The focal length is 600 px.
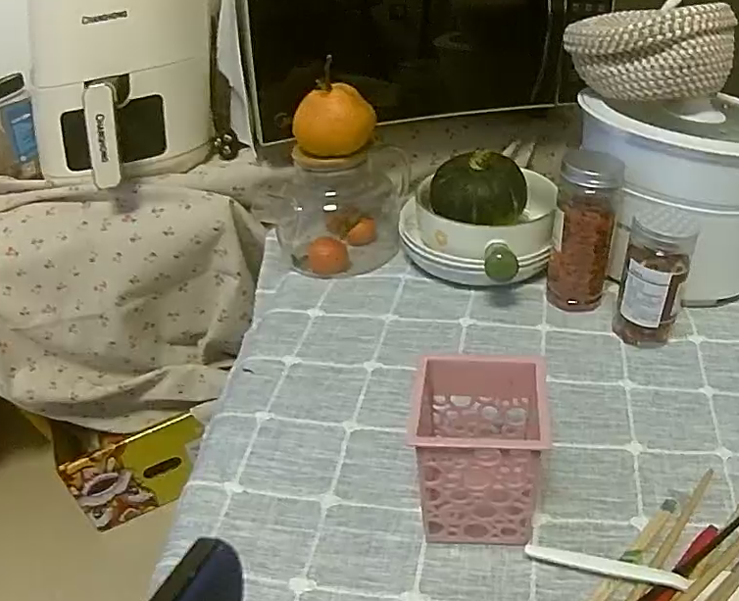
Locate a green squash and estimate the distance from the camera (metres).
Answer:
(477, 200), 0.575 metres

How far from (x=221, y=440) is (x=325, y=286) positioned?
0.217 metres

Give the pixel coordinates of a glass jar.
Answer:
(335,221)

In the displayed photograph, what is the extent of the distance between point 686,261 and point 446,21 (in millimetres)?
380

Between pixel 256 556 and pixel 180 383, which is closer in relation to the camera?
pixel 256 556

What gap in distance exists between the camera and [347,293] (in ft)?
1.990

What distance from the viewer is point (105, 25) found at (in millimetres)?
580

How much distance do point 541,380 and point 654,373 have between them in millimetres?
197

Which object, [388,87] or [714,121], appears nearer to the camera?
[714,121]

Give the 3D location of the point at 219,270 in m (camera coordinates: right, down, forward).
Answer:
(-0.181, -0.039, 0.709)

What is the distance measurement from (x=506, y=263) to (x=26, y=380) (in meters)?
0.596

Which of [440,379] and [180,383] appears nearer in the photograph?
[440,379]

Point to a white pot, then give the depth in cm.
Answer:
[697,200], 47.2 cm

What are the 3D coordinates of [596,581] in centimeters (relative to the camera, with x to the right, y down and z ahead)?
(13.5, 17.2, 32.0)

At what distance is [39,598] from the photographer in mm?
673

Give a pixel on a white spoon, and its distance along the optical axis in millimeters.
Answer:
(604, 565), 318 millimeters

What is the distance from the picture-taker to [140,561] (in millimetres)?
721

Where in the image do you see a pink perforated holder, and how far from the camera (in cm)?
[482,462], 31.3 cm

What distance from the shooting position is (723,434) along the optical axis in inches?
15.88

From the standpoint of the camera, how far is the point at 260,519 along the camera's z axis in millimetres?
393

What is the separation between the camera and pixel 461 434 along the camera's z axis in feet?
1.272

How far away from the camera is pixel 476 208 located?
575 millimetres
